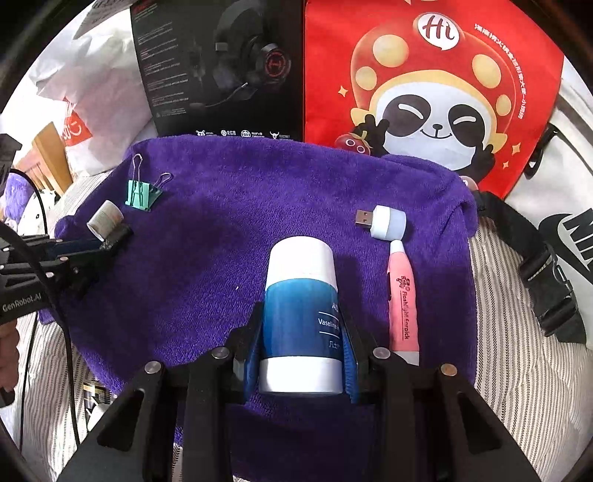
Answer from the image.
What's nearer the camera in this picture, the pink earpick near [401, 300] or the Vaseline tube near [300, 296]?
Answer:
the Vaseline tube
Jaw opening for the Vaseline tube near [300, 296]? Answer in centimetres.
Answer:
3.4 cm
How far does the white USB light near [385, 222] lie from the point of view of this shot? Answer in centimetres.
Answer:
14.2 cm
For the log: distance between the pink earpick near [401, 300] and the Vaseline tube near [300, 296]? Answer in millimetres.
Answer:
63 mm
